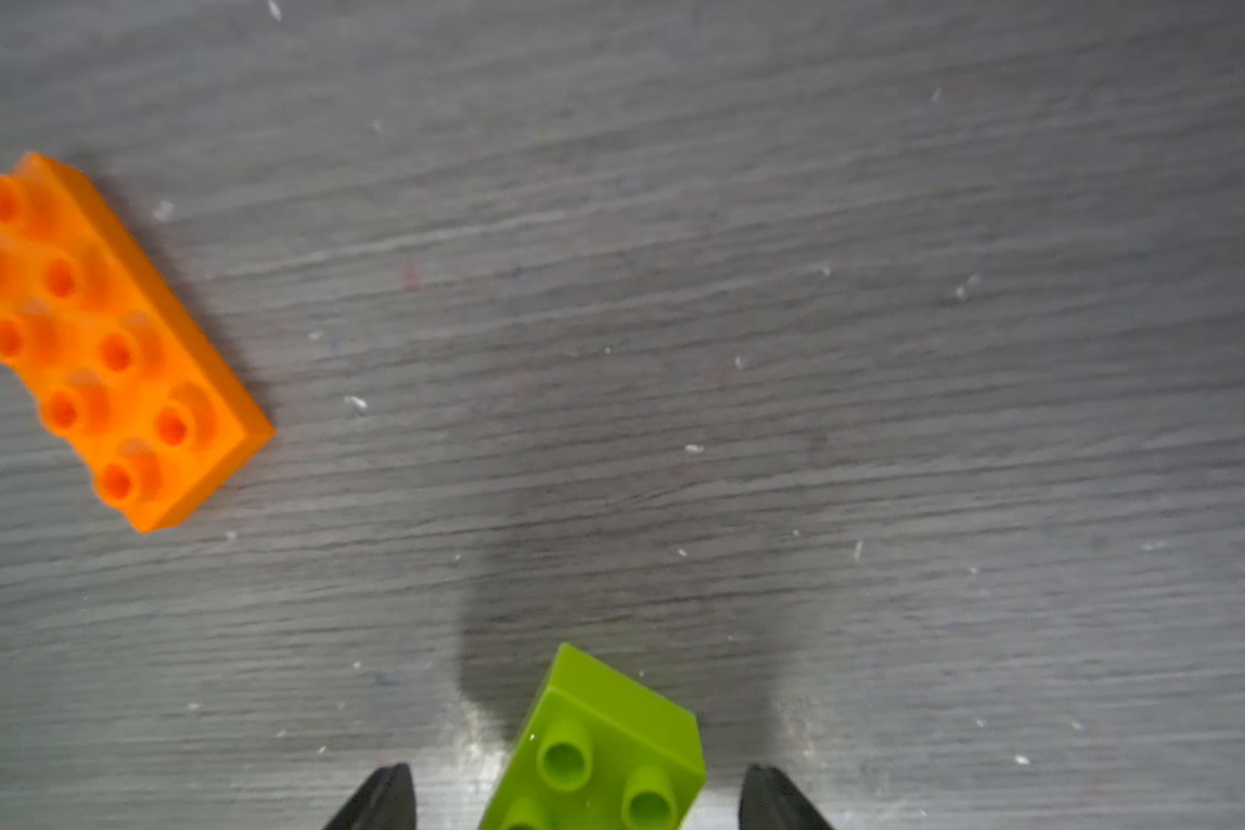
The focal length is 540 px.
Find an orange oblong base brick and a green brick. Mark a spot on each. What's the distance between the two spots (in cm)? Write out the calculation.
Orange oblong base brick: at (46, 269), depth ≈ 9.7 cm
Green brick: at (602, 780), depth ≈ 9.1 cm
Offset in the image plane ≈ 13.0 cm
Depth offset = 9.7 - 9.1 = 0.6 cm
Total distance = sqrt(offset in the image plane^2 + depth offset^2) = sqrt(13.0^2 + 0.6^2) = 13.0 cm
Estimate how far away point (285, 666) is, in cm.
11.9
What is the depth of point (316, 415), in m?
0.110
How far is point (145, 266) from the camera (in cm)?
10.7
